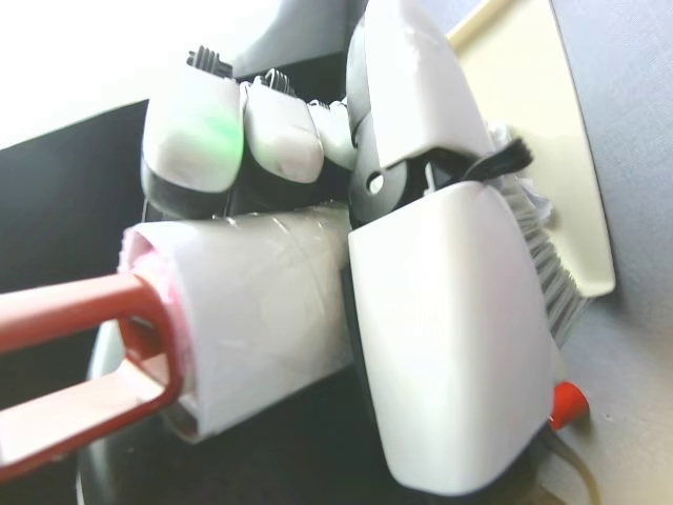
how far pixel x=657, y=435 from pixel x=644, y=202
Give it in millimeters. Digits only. 167
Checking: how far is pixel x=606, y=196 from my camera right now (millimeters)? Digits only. 208
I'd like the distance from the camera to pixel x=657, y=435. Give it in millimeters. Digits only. 235
